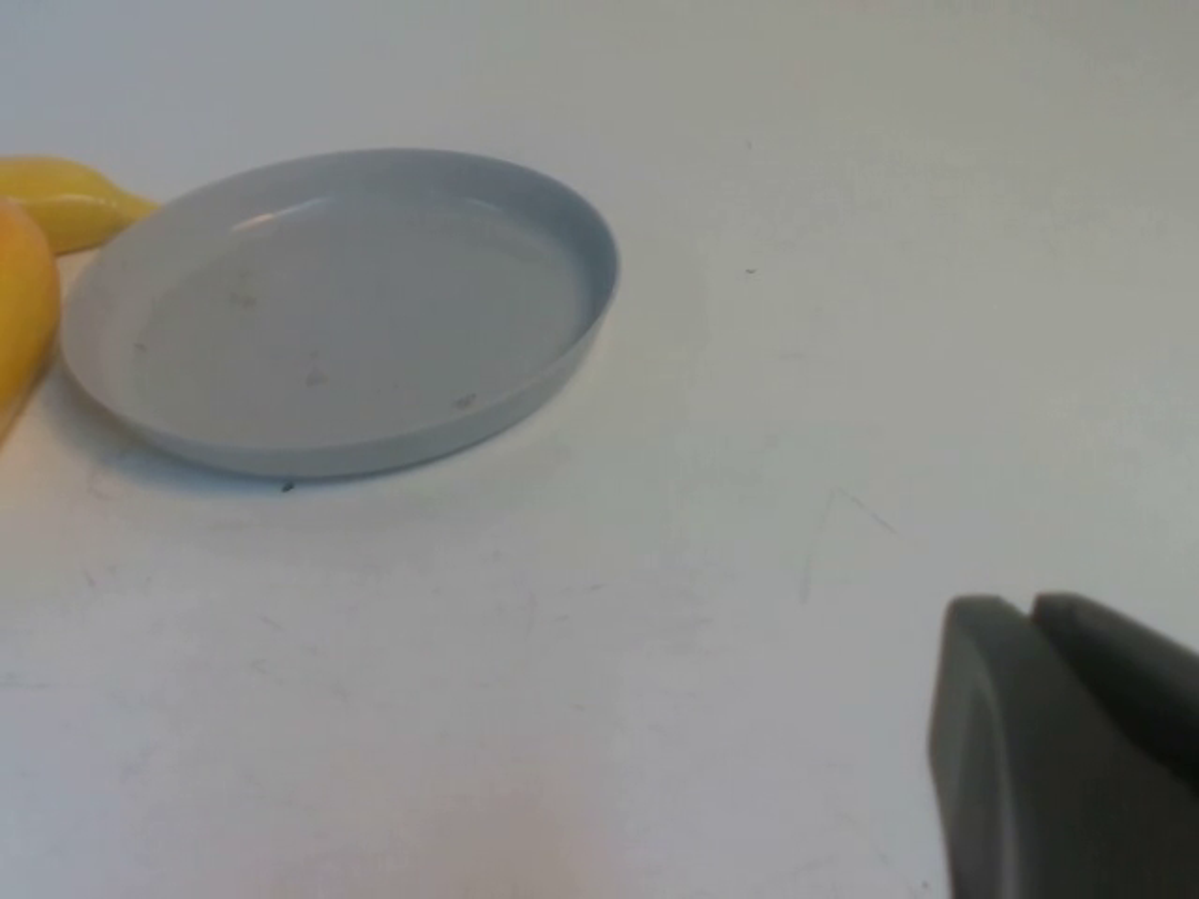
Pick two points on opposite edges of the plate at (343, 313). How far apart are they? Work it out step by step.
True size: about 19.1 cm
Opposite edges: (63, 357), (617, 272)
Size in pixels = sqrt((617 - 63)^2 + (357 - 272)^2) = 560 px
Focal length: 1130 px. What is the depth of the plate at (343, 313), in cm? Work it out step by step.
Distance = focal length * true size / size in pixels = 1130 * 19.1 / 560 = 38.5 cm
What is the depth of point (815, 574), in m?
0.320
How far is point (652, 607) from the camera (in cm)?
31.2
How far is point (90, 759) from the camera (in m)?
0.279
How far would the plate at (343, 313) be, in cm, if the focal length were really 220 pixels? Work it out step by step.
Distance = focal length * true size / size in pixels = 220 * 19.1 / 560 = 7.5 cm
